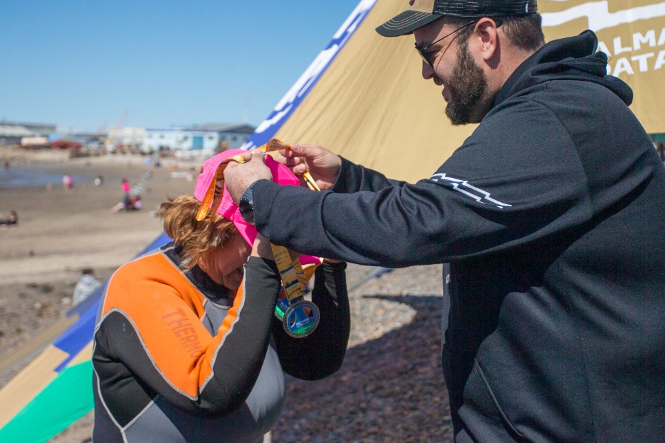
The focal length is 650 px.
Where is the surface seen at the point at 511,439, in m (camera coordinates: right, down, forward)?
(0.43, 0.53, 1.60)

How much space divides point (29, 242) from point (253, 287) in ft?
71.1

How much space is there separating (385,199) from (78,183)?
5352 centimetres

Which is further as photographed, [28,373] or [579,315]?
[28,373]

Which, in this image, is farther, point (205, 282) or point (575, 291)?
point (205, 282)

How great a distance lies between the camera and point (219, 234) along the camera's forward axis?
207 centimetres

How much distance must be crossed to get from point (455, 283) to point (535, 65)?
0.60 metres

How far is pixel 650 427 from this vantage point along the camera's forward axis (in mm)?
1568

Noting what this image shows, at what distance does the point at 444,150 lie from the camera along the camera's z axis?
12.2ft

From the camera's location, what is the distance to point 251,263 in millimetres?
1828

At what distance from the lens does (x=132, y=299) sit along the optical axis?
6.35ft

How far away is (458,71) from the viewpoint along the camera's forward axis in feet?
5.87

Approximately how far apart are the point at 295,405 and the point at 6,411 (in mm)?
2430

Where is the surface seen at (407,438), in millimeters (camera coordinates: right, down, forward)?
(551, 1592, 4876)

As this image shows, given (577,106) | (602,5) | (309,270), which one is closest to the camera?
(577,106)

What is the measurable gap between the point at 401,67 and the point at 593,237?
9.29ft

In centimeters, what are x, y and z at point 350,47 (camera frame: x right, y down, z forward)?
(12, -119, 431)

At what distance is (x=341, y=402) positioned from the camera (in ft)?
18.5

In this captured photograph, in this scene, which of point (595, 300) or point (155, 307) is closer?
point (595, 300)

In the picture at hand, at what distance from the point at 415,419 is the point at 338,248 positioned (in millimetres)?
4010

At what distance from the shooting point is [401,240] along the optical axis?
145cm

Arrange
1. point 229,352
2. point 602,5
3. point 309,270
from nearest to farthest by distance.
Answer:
point 229,352 → point 309,270 → point 602,5

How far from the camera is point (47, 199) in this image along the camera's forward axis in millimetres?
37589
